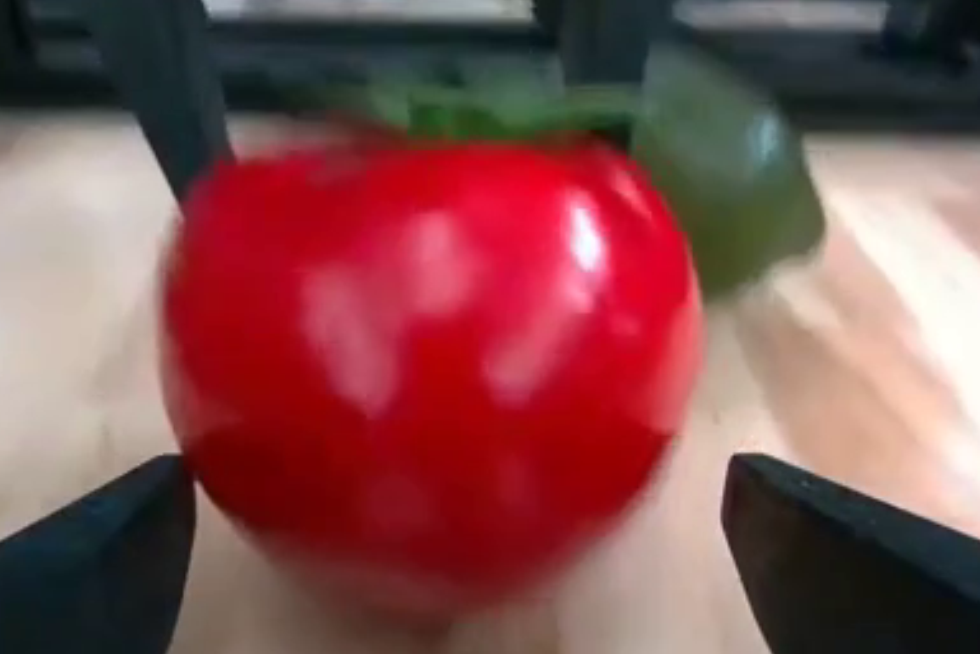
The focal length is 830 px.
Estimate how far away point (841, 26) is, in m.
0.31
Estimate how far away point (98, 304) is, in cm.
18.8
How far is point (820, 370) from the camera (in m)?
0.17
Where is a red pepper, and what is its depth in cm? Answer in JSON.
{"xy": [434, 299], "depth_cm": 8.2}
